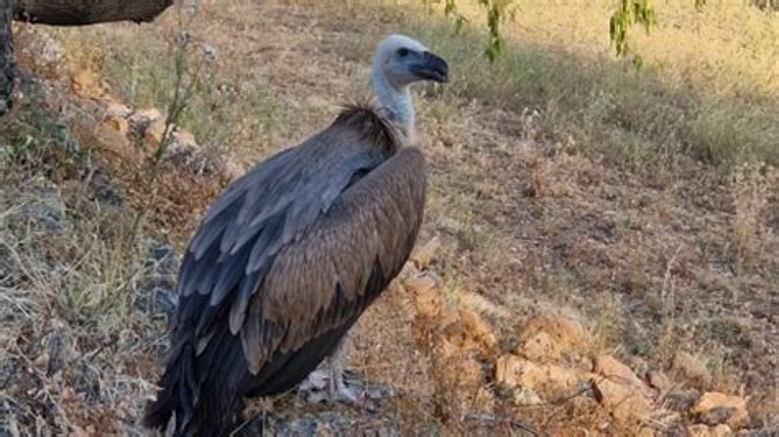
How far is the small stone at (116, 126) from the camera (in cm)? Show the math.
Opposite edges: (105, 118), (128, 132)
Actual size ≈ 15.7 cm
Apparent size = √((128 - 105)² + (132 - 118)²) = 27 px
Focal length ≈ 1200 px
Distance = focal length · actual size / apparent size = 1200 · 15.7 / 27 = 697.8 cm
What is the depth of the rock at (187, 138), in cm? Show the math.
Opposite edges: (173, 138), (197, 143)
Actual size ≈ 14.4 cm
Apparent size = √((197 - 173)² + (143 - 138)²) = 25 px
Distance = focal length · actual size / apparent size = 1200 · 14.4 / 25 = 691.2 cm
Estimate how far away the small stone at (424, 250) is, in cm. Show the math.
Opposite edges: (414, 265), (440, 240)
Actual size ≈ 22.8 cm
Apparent size = √((440 - 414)² + (265 - 240)²) = 36 px
Distance = focal length · actual size / apparent size = 1200 · 22.8 / 36 = 760.0 cm
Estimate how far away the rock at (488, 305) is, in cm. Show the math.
Opposite edges: (461, 294), (510, 317)
Actual size ≈ 31.7 cm
Apparent size = √((510 - 461)² + (317 - 294)²) = 54 px
Distance = focal length · actual size / apparent size = 1200 · 31.7 / 54 = 704.4 cm
